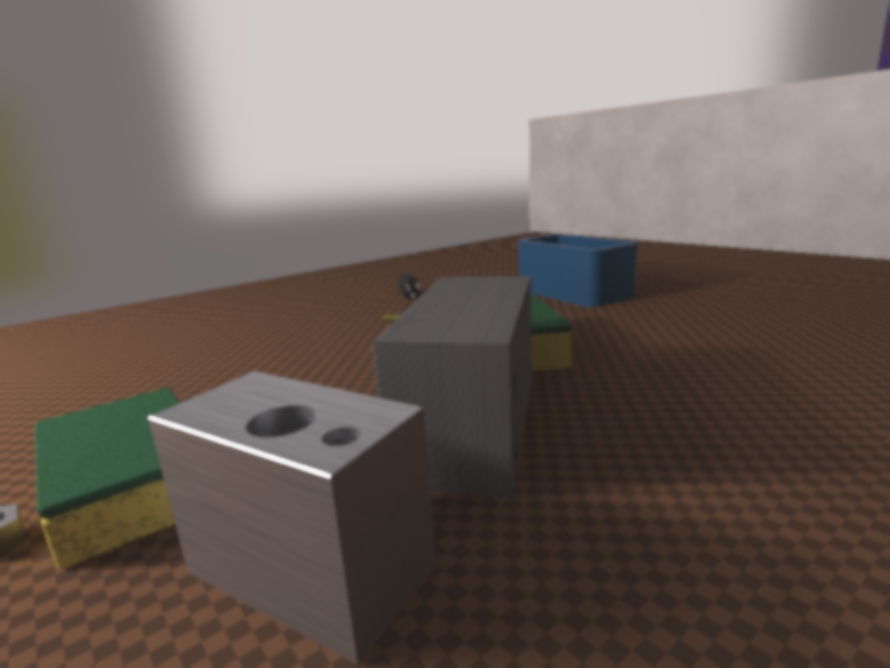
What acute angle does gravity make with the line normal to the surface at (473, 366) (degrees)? Roughly 90 deg
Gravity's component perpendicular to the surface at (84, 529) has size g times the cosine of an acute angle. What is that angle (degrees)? Roughly 90 deg
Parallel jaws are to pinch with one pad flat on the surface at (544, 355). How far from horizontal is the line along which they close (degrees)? Roughly 0 deg
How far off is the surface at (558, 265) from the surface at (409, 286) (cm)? Roughly 18cm
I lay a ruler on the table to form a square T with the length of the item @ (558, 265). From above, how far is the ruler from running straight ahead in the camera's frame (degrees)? Roughly 58 deg
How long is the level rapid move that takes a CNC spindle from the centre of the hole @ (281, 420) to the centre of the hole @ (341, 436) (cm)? Roughly 3cm
